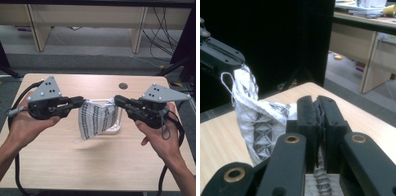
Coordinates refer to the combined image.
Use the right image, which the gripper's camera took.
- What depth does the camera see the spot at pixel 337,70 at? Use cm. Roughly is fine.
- Its depth is about 238 centimetres.
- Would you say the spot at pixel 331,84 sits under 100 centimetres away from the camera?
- no
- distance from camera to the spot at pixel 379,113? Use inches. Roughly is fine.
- About 64 inches from the camera.
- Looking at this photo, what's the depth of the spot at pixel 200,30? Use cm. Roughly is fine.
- Somewhere near 17 centimetres.
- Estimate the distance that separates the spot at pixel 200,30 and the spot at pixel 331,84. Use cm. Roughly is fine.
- I get 196 centimetres.
